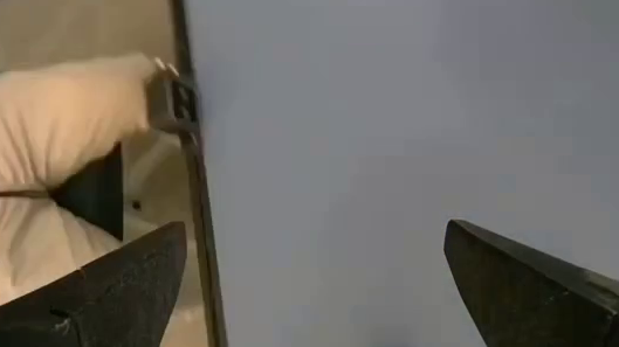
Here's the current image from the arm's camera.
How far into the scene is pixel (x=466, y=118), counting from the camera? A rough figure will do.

318 mm.

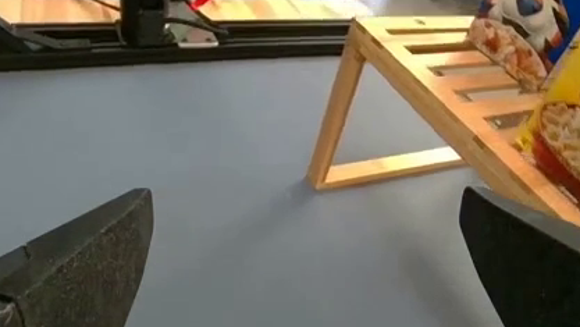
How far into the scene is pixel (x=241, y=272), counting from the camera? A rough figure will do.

344 mm.

